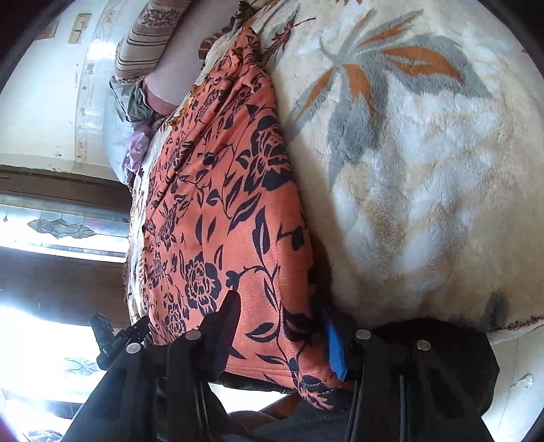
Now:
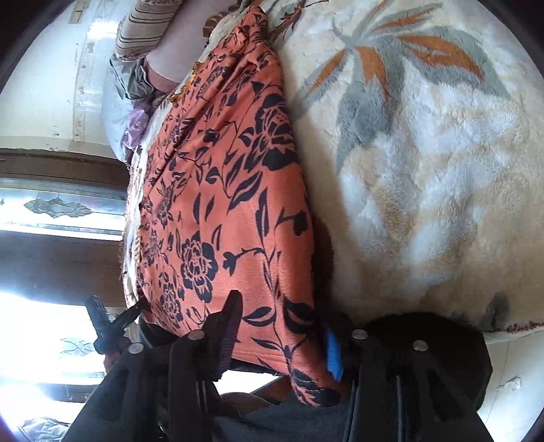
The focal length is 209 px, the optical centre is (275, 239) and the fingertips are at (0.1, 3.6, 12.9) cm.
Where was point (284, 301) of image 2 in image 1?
[284, 312]
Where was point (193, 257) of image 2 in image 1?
[197, 277]
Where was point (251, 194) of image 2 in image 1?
[249, 213]
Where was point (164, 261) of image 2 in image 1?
[168, 282]
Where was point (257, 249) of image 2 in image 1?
[257, 267]
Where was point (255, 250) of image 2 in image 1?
[255, 268]
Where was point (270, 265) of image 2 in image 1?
[273, 281]
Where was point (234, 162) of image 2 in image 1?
[233, 184]
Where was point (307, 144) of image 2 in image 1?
[301, 164]
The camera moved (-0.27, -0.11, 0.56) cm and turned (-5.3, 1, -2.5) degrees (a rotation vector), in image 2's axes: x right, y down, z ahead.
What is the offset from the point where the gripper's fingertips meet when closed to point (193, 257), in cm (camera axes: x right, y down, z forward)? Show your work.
Match in image 1: (197, 277)
Lens distortion: small
With the camera's turn undone = (197, 277) rotated by (5.3, -1, 2.5) degrees = (193, 254)
Disparity in y = 254 - 257 = -3 px, too small to triangulate
Depth: about 19.9 cm
Right of the camera: about -8.3 cm
Down from the camera: about 1.8 cm
Offset = (right, down, depth) - fingertips = (-8.3, 1.8, 19.9) - (0.1, 3.6, 12.9) = (-8.4, -1.8, 7.0) cm
Would closing now pinch that exact spot? no
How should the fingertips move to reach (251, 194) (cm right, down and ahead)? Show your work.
Match in image 1: (249, 213)
Lens distortion: small
With the camera's turn undone = (249, 213) rotated by (5.3, -1, 2.5) degrees = (246, 192)
Disparity in x = 246 - 251 = -5 px, too small to triangulate
Depth: about 13.4 cm
Right of the camera = (x - centre x) * depth / focal length = (251 - 275) * 13.4 / 209 = -1.5 cm
Down from the camera = (y - centre y) * depth / focal length = (194 - 239) * 13.4 / 209 = -2.9 cm
Offset = (right, down, depth) - fingertips = (-1.5, -2.9, 13.4) - (0.1, 3.6, 12.9) = (-1.6, -6.5, 0.5) cm
Would closing now pinch that exact spot? no
